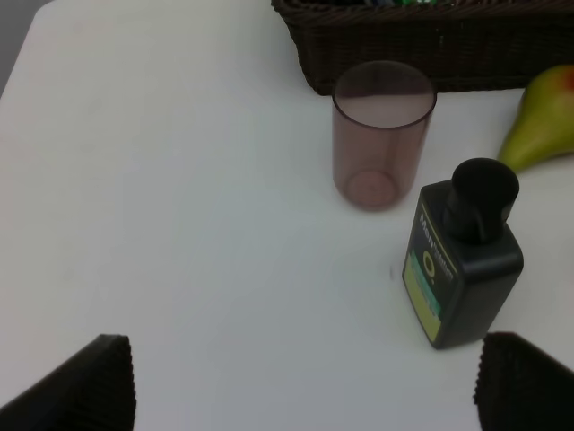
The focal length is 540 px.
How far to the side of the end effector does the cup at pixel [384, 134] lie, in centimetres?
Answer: right by 5.5 cm
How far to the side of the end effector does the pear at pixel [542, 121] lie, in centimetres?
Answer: right by 18.0 cm
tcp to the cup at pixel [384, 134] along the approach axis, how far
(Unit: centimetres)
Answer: ~22.8 cm
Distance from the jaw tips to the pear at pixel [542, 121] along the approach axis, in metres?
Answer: ~0.292 m
